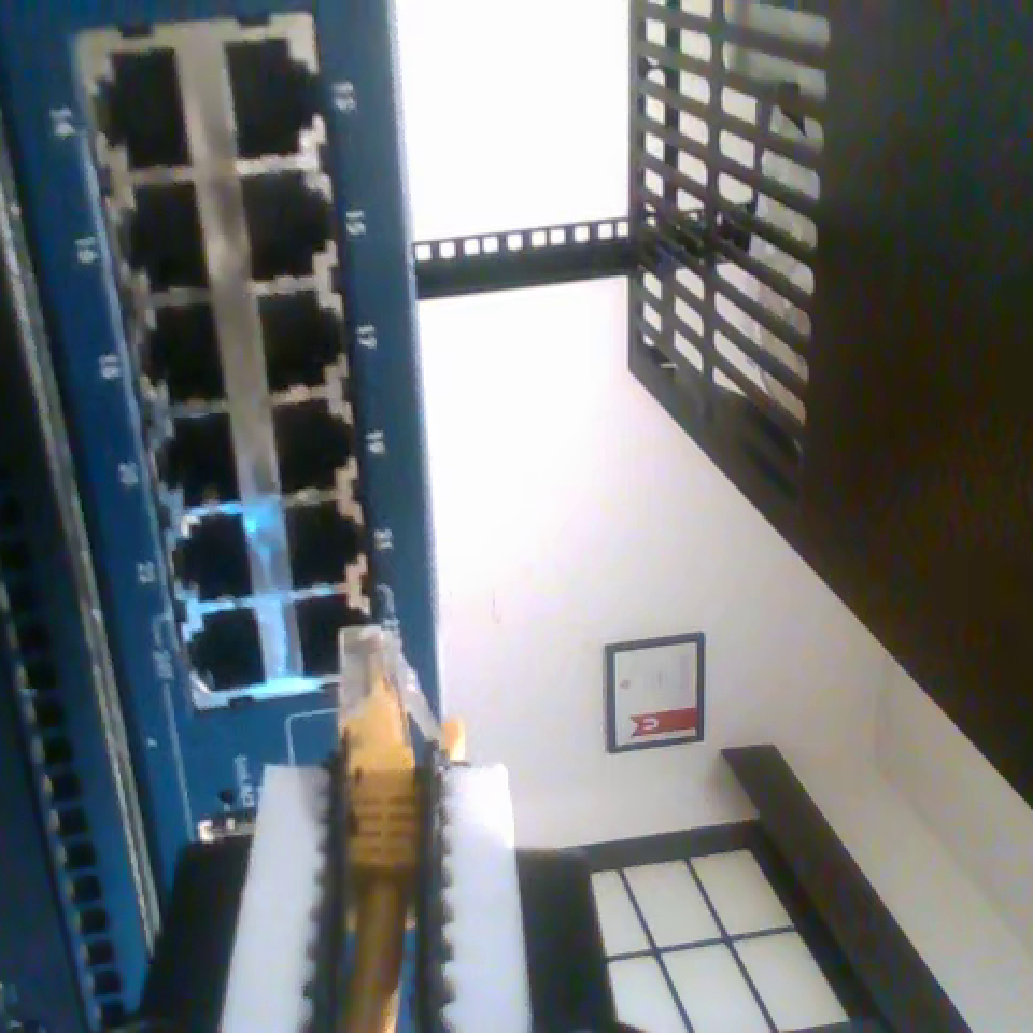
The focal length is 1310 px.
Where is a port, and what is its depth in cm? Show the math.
Location: (287, 214)
Endpoints: (282, 172), (295, 277)
Span in pixels = √((295 - 282)² + (277 - 172)²) = 106 px
Actual span ≈ 1.2 cm
Depth = focal length × actual span / span in pixels = 1310 × 1.2 / 106 = 14.8 cm
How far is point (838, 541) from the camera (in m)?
0.402
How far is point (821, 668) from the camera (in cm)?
477.9
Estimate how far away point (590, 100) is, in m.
2.651
